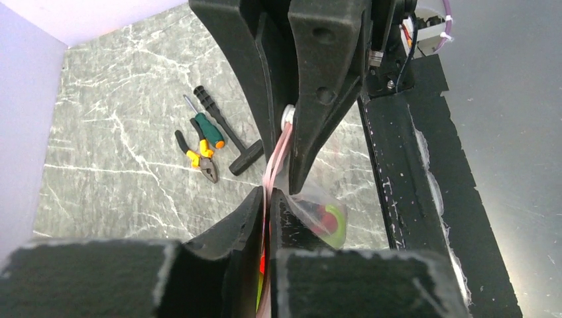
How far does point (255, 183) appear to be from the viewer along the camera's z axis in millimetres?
477

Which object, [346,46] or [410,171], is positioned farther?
[410,171]

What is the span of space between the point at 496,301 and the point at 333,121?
336 millimetres

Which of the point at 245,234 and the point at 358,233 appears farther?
the point at 358,233

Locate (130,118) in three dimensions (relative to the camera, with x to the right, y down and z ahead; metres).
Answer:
(-0.320, -0.091, 0.610)

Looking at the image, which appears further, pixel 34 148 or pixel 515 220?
pixel 34 148

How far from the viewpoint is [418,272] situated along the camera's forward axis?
32mm

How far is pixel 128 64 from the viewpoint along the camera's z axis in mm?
662

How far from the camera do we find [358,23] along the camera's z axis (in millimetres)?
85

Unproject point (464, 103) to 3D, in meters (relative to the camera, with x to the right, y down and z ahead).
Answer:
(0.266, -0.082, 0.408)

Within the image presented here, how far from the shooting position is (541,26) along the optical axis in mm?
408

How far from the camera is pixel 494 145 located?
0.382 meters

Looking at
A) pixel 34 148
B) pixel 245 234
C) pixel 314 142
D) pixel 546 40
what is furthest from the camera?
pixel 34 148

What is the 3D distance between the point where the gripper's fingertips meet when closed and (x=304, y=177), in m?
0.032

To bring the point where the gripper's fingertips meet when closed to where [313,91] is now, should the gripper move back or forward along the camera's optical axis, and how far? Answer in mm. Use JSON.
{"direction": "back", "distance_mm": 29}

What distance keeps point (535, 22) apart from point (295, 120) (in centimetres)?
48.8

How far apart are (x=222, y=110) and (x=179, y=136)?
0.096m

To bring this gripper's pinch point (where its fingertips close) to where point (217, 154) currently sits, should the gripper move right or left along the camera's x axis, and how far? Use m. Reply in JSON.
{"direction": "left", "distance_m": 0.108}

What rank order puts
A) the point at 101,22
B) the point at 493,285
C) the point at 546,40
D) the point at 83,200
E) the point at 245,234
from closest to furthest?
the point at 245,234
the point at 493,285
the point at 546,40
the point at 83,200
the point at 101,22

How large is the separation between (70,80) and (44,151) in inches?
7.46

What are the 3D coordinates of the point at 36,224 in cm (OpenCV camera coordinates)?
(-52.1, 13.6, 60.5)

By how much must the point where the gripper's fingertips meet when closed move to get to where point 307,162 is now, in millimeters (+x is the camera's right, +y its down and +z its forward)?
(21, -16, 12)

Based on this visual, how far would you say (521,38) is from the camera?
411 mm

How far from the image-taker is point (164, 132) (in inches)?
22.41

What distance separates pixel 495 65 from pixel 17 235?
0.916 m

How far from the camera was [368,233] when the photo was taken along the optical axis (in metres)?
0.403

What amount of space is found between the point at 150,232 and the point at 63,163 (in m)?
0.302
